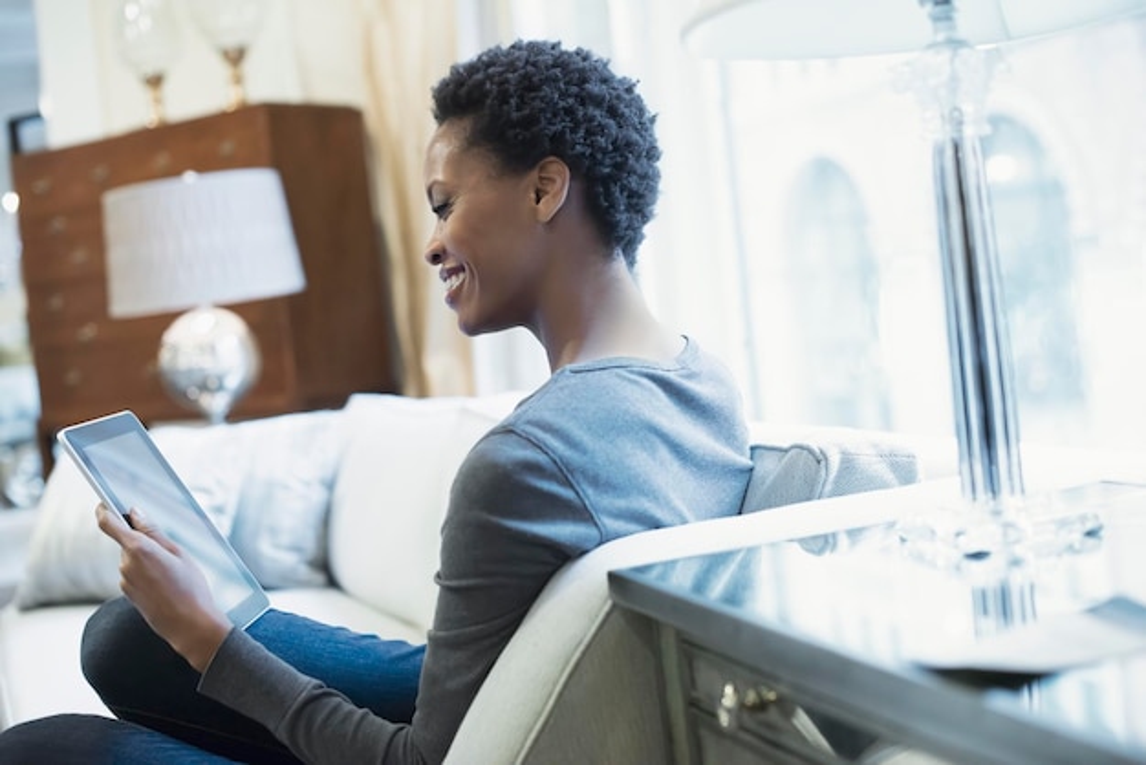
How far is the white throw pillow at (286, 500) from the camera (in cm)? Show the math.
Edge pixels: (293, 415), (277, 589)
True size ≈ 31.0 cm
Size in pixels = √((293 − 277)² + (589 − 415)²) = 175 px
Focal length ≈ 1540 px
Distance = focal length × true size / size in pixels = 1540 × 31.0 / 175 = 272.8 cm
